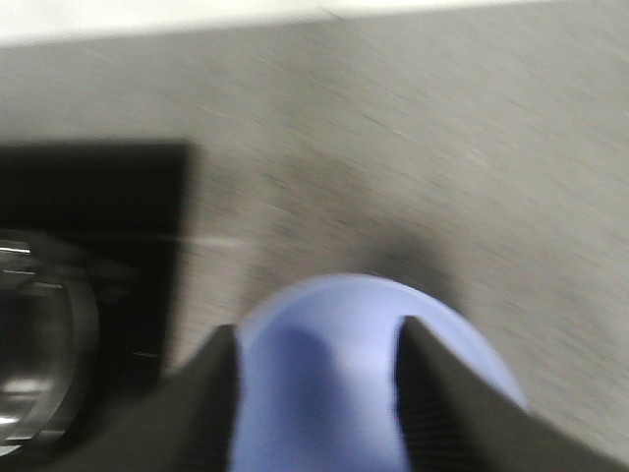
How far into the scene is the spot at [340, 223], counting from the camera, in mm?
334
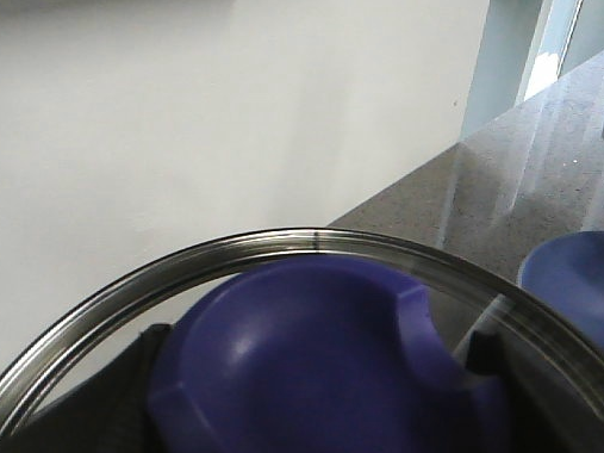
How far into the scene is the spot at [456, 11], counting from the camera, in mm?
613
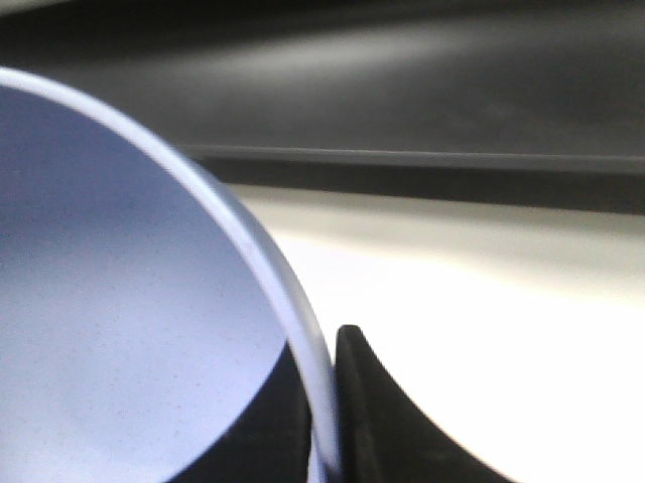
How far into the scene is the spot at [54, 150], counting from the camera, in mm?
137
